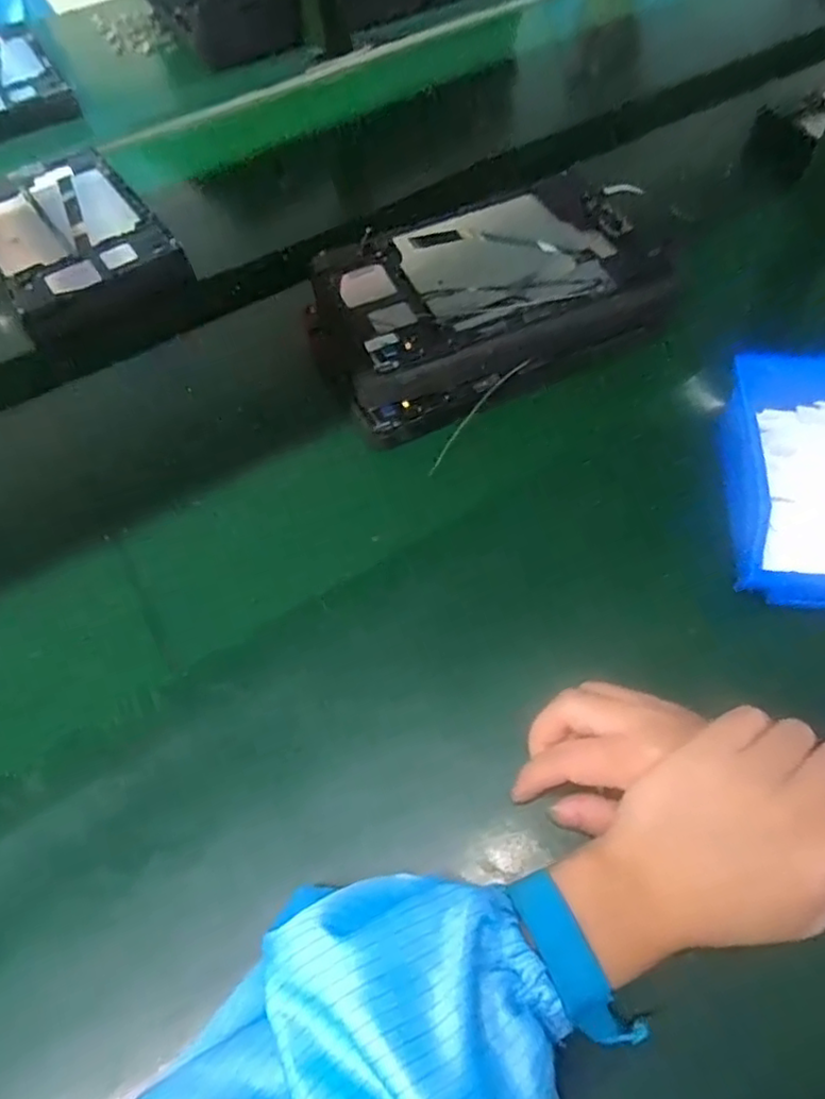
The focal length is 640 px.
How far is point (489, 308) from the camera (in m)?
0.48
